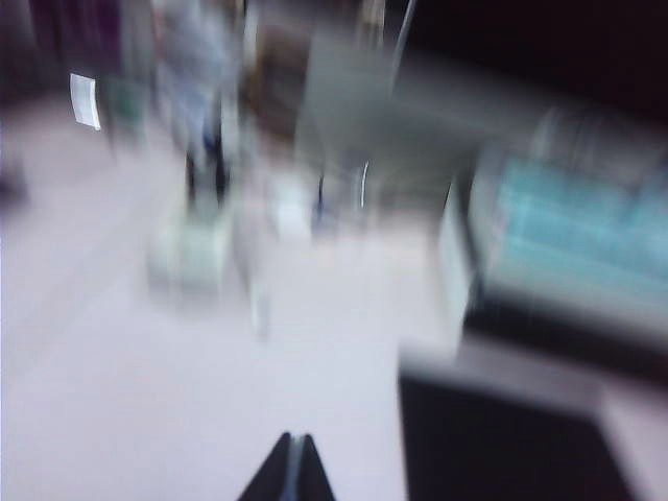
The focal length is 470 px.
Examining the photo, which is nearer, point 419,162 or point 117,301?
point 117,301

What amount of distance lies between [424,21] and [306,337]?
28.6 cm

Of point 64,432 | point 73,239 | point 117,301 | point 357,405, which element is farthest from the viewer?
point 73,239

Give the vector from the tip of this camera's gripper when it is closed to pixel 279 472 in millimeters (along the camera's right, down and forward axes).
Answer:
(-2, 0, -13)

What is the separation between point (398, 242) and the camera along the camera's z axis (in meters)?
0.589

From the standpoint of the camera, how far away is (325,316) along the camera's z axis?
0.429 m

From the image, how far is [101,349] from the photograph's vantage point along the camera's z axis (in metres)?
0.338

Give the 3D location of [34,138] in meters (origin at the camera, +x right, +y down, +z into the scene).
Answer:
(-0.380, -0.140, 0.587)

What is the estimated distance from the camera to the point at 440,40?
1.344 feet

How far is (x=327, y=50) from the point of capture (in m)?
0.596

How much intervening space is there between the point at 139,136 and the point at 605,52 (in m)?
0.556

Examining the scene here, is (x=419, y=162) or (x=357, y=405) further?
(x=419, y=162)

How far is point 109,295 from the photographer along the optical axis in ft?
1.263

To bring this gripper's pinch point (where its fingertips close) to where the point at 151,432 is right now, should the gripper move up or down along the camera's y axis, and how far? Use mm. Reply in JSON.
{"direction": "down", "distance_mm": 74}

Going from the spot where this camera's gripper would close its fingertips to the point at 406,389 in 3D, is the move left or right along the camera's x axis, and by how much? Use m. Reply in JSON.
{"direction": "right", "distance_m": 0.060}

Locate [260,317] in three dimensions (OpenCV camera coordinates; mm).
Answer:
(-71, 57, 406)

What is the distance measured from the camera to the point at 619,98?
417mm

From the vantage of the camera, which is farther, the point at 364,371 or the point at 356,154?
the point at 356,154

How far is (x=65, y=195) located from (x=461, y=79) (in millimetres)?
411

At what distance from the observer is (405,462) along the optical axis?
0.318 meters

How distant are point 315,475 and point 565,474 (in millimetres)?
331

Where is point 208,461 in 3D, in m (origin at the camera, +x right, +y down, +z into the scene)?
(-0.081, 0.127, 0.287)

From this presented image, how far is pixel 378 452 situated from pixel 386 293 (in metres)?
0.190

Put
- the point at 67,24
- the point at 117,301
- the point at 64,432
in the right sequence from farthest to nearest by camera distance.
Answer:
1. the point at 67,24
2. the point at 117,301
3. the point at 64,432

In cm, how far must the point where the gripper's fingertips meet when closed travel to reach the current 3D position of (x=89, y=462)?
23.4

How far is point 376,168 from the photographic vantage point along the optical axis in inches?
25.96

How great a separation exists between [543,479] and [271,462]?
12.43 inches
